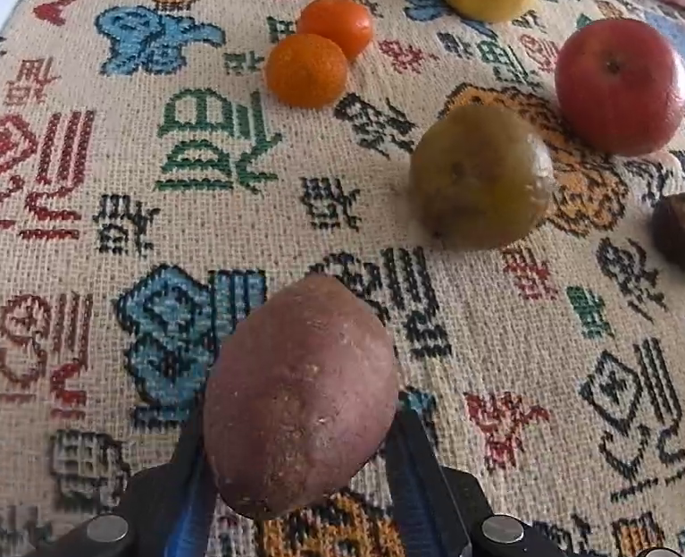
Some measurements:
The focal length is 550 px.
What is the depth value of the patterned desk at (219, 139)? 19.5 centimetres
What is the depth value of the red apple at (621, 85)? 21.2 centimetres
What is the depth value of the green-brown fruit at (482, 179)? 16.4 centimetres
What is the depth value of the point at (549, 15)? 33.1 centimetres
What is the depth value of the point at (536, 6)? 33.4 centimetres
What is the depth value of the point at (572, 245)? 20.9 centimetres
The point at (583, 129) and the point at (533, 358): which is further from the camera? the point at (583, 129)
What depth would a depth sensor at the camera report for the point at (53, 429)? 12.7 centimetres
